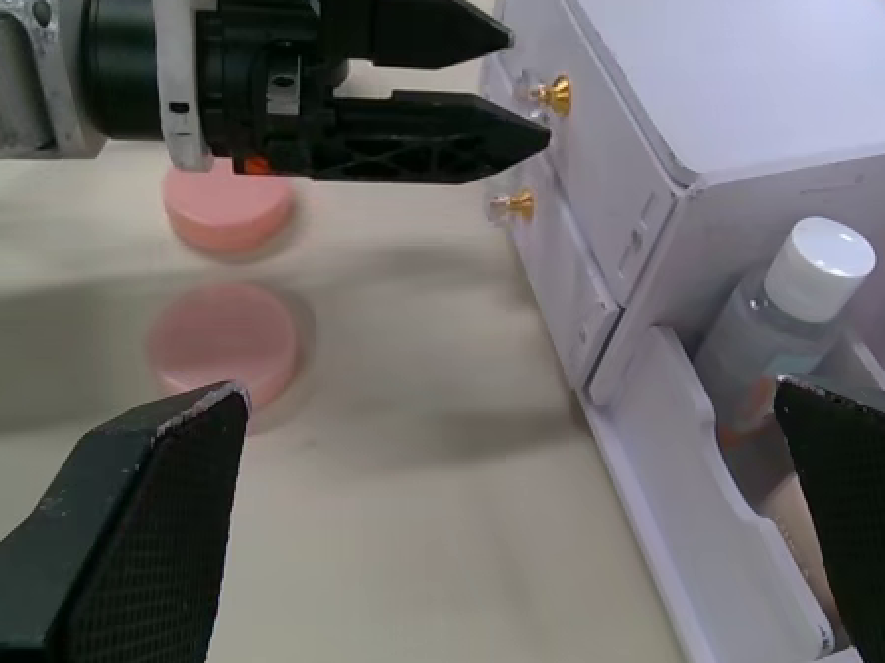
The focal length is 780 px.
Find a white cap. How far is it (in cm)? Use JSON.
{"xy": [824, 261], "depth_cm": 20.5}
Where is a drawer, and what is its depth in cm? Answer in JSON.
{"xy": [622, 195], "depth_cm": 23.9}
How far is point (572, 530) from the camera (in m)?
0.274
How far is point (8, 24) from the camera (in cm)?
21.1
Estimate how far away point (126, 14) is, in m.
0.225
